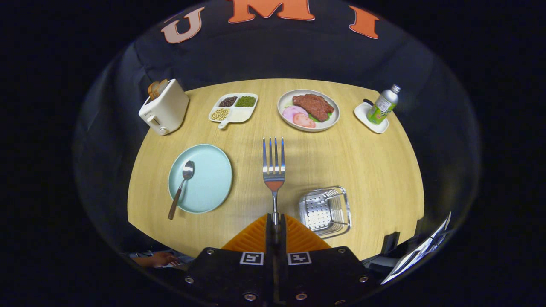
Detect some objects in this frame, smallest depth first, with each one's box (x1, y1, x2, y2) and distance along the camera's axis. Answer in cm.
metal wire basket: [299, 186, 351, 239]; 29.0 cm
green silver bottle: [367, 84, 401, 125]; 29.4 cm
light blue plate: [168, 144, 232, 214]; 33.4 cm
spoon: [168, 160, 194, 220]; 34.8 cm
white divided dish: [354, 102, 389, 134]; 43.1 cm
white divided dish: [209, 93, 258, 129]; 43.4 cm
white divided dish: [278, 89, 340, 132]; 44.9 cm

